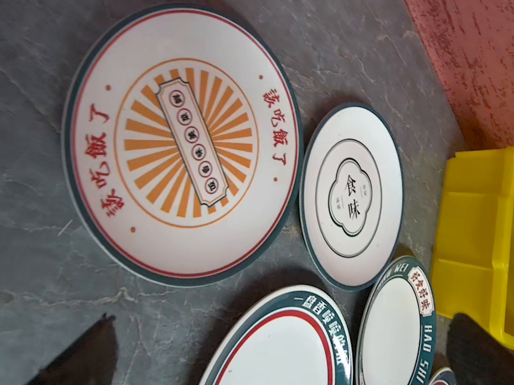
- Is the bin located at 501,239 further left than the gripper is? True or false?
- False.
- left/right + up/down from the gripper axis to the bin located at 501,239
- Shift 28.4 centimetres right and 20.8 centimetres down.
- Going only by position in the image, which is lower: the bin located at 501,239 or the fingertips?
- In the image, the fingertips appear lower than the bin located at 501,239.
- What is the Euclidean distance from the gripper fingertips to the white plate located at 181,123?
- The gap is 17.1 centimetres.
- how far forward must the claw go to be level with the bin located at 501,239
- 26.9 centimetres along the approach axis.
